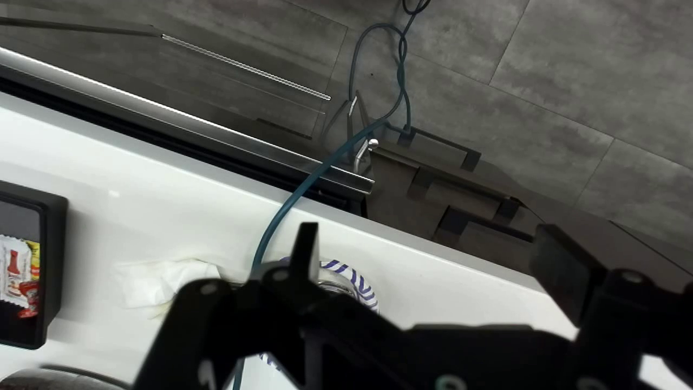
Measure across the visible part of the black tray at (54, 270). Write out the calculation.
Actual span ~ 17.0 cm
Edges: (34, 189), (34, 349)
Apparent span = 349 - 189 = 160 px
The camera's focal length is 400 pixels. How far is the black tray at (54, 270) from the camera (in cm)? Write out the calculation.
Depth = focal length * actual span / apparent span = 400 * 17.0 / 160 = 42.5 cm
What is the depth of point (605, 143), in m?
1.290
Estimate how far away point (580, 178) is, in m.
1.335
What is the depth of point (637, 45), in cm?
117.9
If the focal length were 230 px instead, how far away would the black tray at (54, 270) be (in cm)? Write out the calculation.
Depth = focal length * actual span / apparent span = 230 * 17.0 / 160 = 24.4 cm
